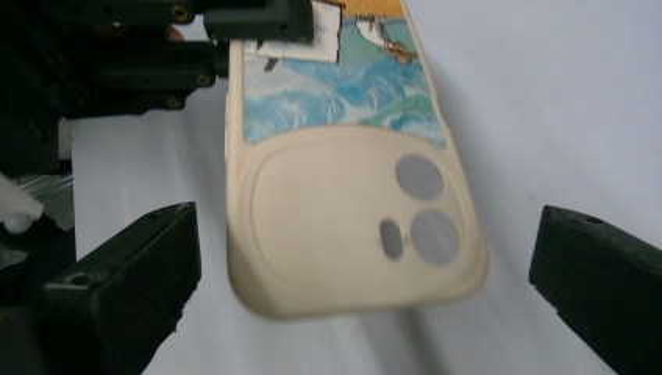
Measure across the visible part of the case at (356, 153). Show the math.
Physical size ≈ 7.8 cm
Edges: (227, 166), (454, 144)
Apparent size = sqrt((454 - 227)^2 + (166 - 144)^2) = 228 px
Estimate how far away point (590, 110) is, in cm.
19.2
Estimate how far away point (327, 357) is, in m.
0.166
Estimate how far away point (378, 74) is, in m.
0.129
